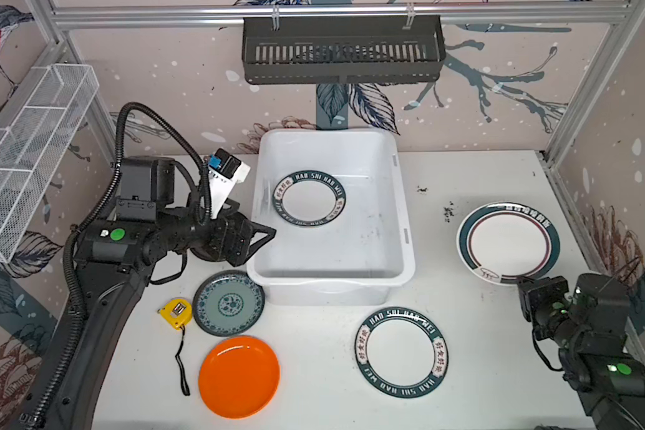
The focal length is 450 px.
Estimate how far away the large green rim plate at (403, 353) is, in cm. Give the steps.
Edge pixels: (403, 307), (403, 399)
Actual size ≈ 17.5 cm
Size in pixels = 399 − 307 = 92 px
Depth = focal length × actual size ÷ size in pixels = 450 × 17.5 ÷ 92 = 85.6 cm
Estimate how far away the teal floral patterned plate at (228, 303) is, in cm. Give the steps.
Edge pixels: (193, 303), (264, 303)
Actual size ≈ 15.0 cm
Size in pixels = 264 − 193 = 71 px
Depth = focal length × actual size ÷ size in pixels = 450 × 15.0 ÷ 71 = 95.1 cm
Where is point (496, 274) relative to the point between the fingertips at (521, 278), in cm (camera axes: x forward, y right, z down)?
2.0, -3.6, -0.2
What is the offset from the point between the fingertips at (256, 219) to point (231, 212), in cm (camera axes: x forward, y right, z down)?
2.1, -4.4, -1.0
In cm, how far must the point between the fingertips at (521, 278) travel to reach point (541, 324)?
12.4
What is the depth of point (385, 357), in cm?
88.2
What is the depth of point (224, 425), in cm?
82.1
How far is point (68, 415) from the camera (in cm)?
40.3
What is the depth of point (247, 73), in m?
0.922
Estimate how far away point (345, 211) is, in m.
1.104
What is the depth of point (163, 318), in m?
0.942
